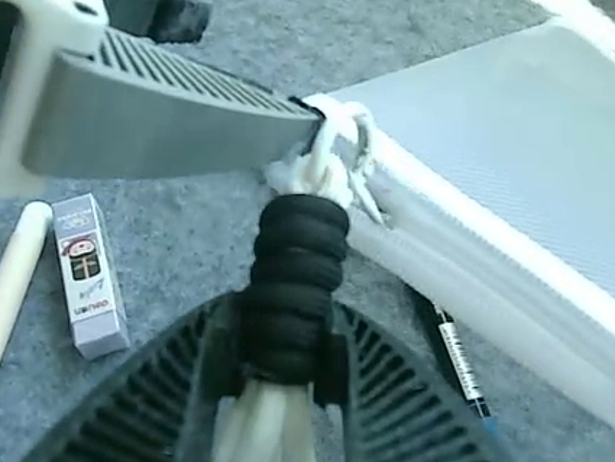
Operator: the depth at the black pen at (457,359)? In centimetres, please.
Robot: 23.6 cm
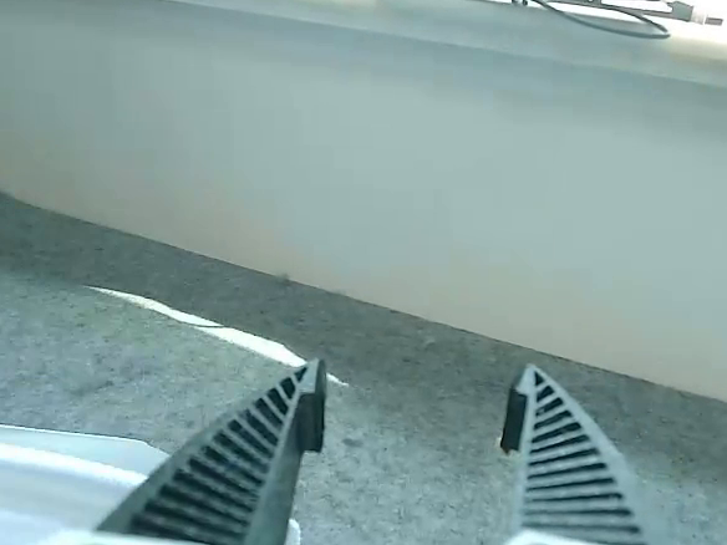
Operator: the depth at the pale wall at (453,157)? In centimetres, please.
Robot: 46.5 cm
